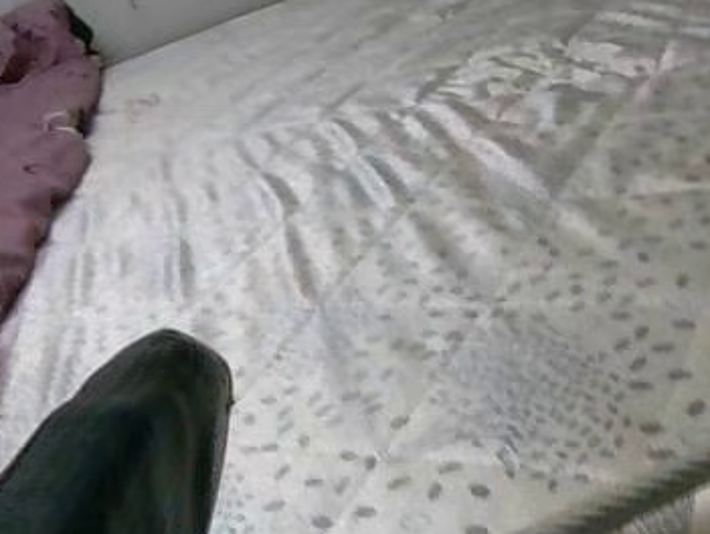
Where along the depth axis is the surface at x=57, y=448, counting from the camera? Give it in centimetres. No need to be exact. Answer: 7 cm
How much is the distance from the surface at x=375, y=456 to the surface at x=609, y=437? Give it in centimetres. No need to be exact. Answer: 9 cm
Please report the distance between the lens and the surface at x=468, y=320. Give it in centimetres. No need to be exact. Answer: 37 cm
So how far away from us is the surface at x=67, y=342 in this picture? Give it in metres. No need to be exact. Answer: 0.51 m
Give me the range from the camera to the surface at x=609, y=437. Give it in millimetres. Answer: 274 mm
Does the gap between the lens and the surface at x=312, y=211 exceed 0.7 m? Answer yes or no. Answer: No
